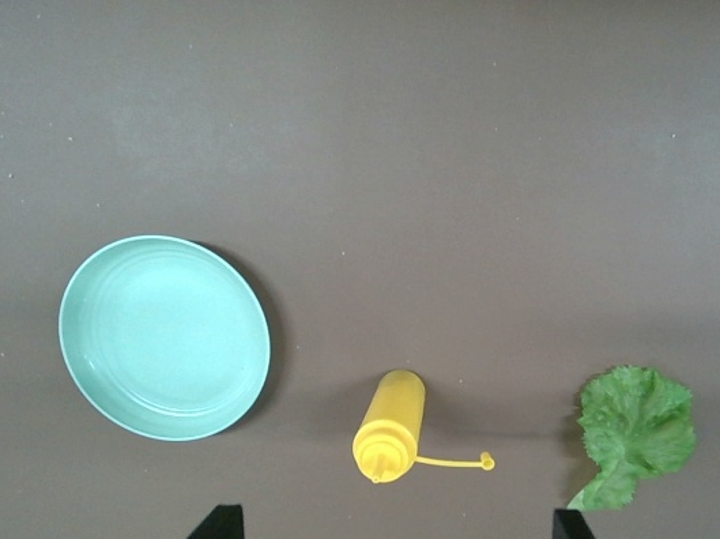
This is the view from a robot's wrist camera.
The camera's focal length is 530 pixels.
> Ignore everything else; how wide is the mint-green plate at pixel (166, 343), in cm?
Maybe 19.4 centimetres.
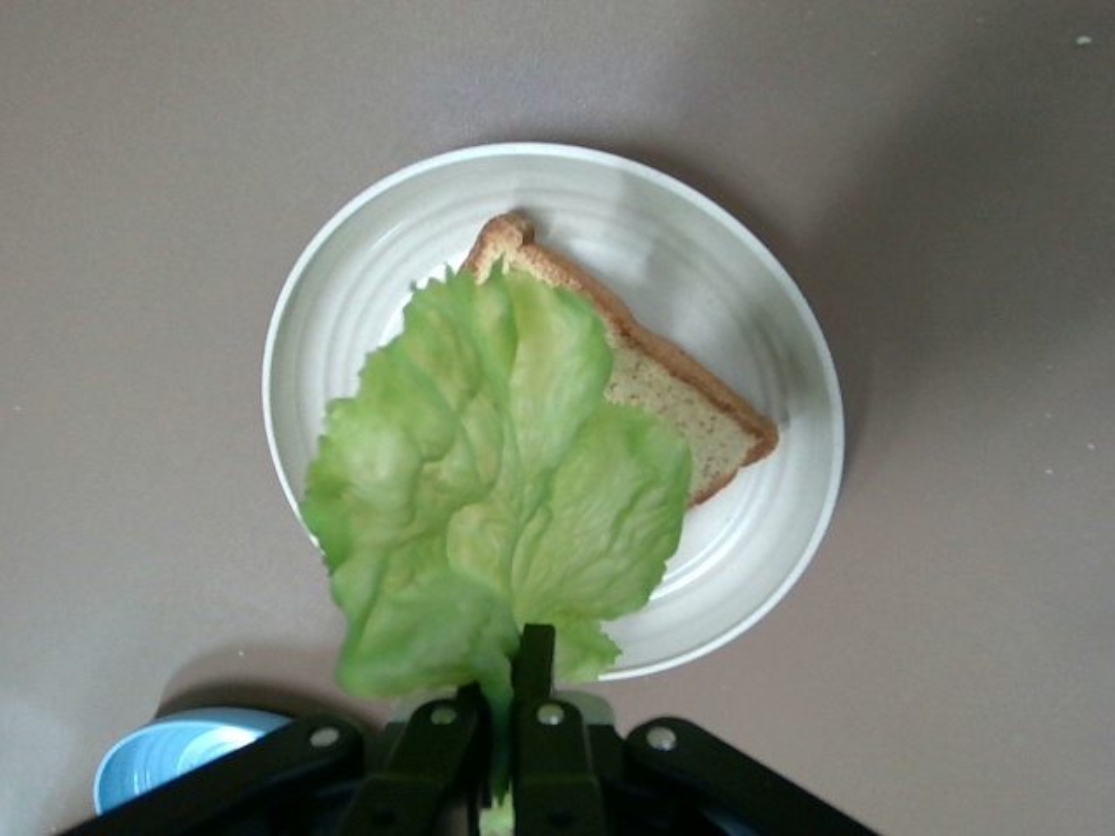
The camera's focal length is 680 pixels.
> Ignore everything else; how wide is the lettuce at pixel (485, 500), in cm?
Maybe 8.1 centimetres.
